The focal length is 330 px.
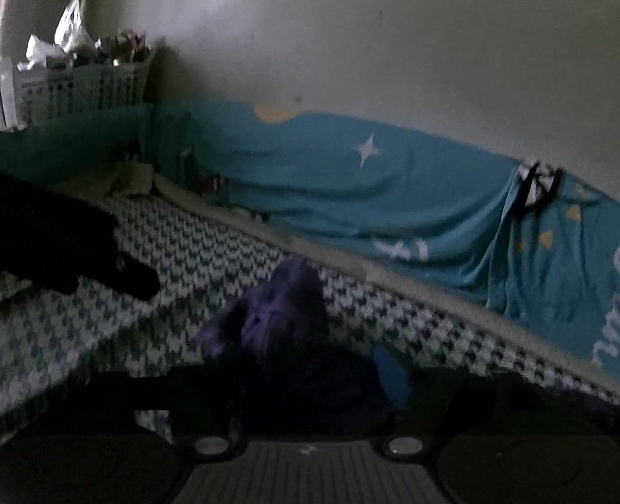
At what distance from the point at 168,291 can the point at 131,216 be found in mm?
206

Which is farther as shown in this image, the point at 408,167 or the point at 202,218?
the point at 202,218

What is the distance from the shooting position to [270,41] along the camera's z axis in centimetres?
50.7

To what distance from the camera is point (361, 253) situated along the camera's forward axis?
385 mm

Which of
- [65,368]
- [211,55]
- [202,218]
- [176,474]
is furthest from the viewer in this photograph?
[211,55]

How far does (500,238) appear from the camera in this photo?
0.295 meters

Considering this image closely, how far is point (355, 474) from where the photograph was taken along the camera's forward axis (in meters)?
0.047

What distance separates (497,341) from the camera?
0.283 m

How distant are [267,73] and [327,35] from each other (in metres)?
0.136

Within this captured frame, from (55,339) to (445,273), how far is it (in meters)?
0.398

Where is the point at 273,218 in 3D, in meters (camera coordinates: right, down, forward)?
(-0.049, -0.046, 0.455)

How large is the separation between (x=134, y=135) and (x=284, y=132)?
14.03 inches

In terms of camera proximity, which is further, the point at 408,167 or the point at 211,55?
the point at 211,55

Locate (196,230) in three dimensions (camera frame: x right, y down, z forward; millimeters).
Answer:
(-154, -30, 436)

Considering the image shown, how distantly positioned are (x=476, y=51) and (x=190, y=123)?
1.585 ft

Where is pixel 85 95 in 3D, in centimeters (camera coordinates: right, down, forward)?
(-48.9, -35.4, 55.1)

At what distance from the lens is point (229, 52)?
0.564 meters

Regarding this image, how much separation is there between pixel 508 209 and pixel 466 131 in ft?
0.472

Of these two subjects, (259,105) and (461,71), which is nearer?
(461,71)

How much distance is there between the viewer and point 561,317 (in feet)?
0.871

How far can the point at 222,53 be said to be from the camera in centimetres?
57.4

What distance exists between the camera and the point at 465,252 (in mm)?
318

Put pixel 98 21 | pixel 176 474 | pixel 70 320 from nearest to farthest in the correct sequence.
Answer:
pixel 176 474, pixel 70 320, pixel 98 21
